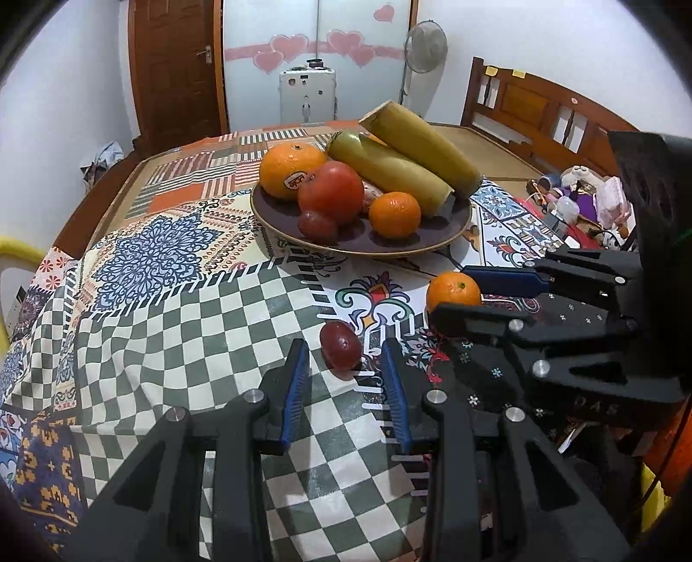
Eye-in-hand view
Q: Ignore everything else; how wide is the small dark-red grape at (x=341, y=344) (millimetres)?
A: 20 mm.
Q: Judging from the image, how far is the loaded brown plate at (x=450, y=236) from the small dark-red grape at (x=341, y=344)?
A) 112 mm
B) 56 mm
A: A
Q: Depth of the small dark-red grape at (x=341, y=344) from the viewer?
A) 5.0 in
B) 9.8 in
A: A
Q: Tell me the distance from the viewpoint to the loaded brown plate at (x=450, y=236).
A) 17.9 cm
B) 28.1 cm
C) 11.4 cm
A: A
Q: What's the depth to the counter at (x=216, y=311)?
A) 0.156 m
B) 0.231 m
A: A
